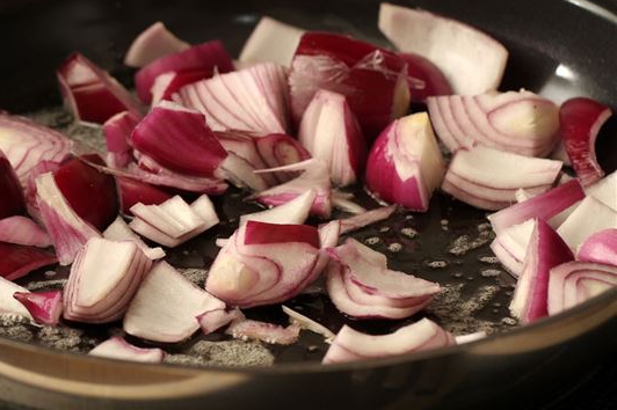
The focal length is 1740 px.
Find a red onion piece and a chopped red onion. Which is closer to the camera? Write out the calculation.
Red onion piece: at (386, 343), depth ≈ 48.8 cm
Chopped red onion: at (496, 122), depth ≈ 59.6 cm
Comparison: 48.8 < 59.6
Closer: red onion piece
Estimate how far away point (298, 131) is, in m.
0.606
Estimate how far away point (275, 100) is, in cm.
60.5
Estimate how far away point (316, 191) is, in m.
0.566
